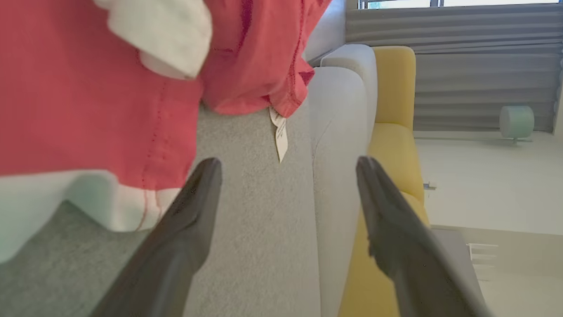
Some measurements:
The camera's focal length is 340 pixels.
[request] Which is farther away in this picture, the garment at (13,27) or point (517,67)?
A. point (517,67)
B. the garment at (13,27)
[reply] A
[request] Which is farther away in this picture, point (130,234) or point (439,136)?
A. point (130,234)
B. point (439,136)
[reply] B
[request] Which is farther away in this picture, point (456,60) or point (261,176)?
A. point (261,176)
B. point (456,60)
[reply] B
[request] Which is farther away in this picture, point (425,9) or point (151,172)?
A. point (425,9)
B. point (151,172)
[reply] A
